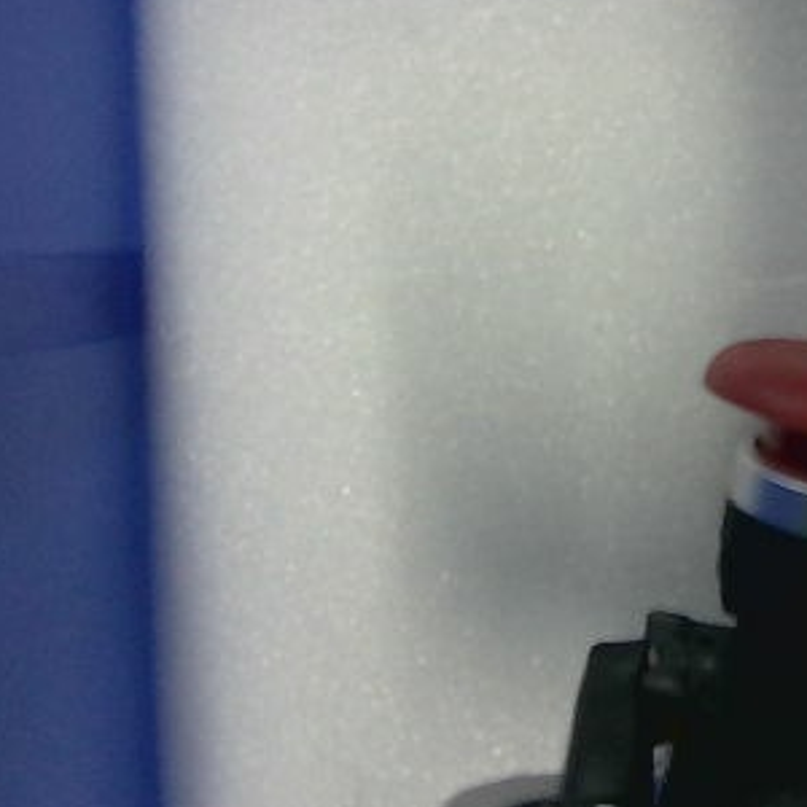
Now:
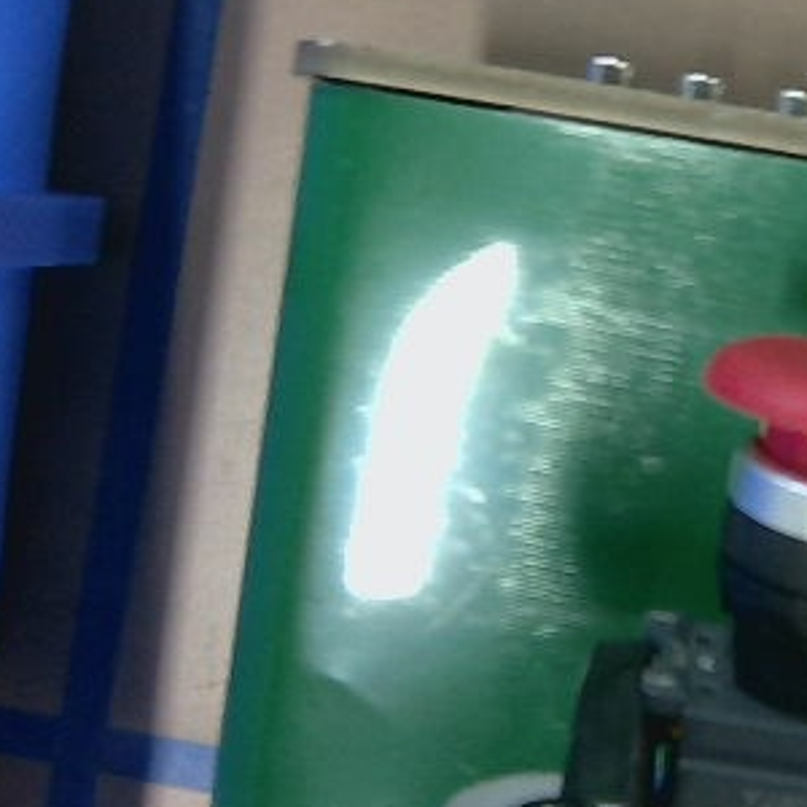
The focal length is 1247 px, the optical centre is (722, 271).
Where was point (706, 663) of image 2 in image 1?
moved
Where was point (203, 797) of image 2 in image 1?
out of view
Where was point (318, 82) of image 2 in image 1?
out of view
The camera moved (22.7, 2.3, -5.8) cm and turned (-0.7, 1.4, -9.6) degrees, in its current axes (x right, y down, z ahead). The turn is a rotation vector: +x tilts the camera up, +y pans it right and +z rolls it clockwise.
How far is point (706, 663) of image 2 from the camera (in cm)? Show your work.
In image 1: it moved, so can't triangulate
Estimated depth ~ 15.2 cm
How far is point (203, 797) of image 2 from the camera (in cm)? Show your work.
In image 1: out of view, so can't triangulate
Estimated depth ~ 25.8 cm
